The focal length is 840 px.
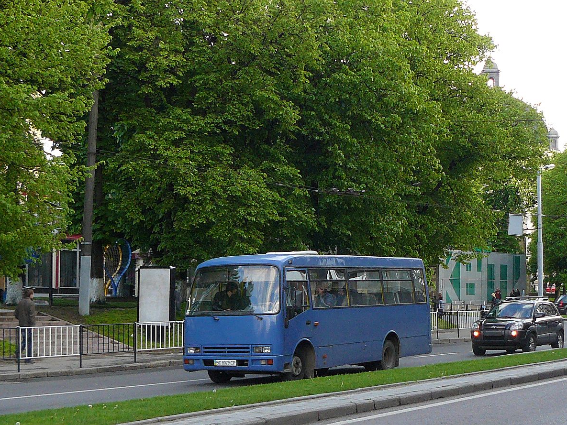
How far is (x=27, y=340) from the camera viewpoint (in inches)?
806

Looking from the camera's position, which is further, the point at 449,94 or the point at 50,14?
the point at 449,94

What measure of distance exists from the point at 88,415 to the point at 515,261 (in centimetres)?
6757

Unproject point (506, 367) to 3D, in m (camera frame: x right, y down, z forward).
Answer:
(4.90, 3.41, 18.38)

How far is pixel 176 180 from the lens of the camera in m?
28.5

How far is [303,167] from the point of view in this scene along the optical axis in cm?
3312

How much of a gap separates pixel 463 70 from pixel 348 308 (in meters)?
25.3

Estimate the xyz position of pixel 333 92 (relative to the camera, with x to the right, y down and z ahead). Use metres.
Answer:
(1.88, -4.51, 31.28)

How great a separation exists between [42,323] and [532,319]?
16.0 m

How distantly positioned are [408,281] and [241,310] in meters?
6.39

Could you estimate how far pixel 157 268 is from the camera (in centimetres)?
2680

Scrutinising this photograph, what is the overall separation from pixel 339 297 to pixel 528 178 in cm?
2905

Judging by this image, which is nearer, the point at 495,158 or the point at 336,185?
the point at 336,185

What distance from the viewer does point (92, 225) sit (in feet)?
114

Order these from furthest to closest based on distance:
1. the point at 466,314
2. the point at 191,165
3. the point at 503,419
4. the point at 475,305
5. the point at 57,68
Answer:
the point at 475,305
the point at 466,314
the point at 191,165
the point at 57,68
the point at 503,419

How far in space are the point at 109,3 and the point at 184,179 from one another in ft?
20.7

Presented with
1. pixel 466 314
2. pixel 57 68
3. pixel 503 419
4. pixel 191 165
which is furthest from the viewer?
pixel 466 314

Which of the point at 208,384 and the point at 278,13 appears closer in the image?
the point at 208,384

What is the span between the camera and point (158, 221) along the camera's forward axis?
3160cm

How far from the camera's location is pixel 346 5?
111ft

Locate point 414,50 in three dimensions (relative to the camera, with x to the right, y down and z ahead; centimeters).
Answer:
(552, -685, 3537)

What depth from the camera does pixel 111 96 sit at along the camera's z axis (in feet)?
105

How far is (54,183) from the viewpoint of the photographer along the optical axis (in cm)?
2349
